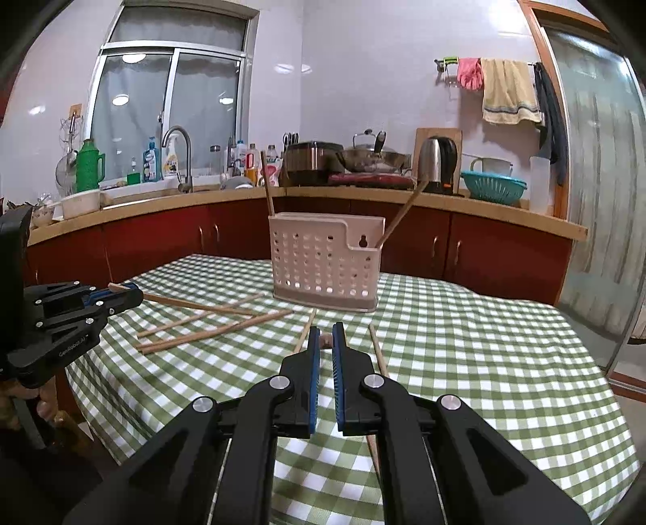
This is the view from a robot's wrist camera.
**Question:** Say whether the spot at <409, 76> sits closer to the lens than the spot at <353, 326> does. (yes/no)
**Answer:** No

**Question:** How far from the camera would you say the spot at <461, 378> is (cm)?
**Answer:** Approx. 23.7 cm

**Question:** Identify whichever of the spot at <159, 259> and the spot at <476, 357> lies farther from the camera.
**Answer:** The spot at <159, 259>

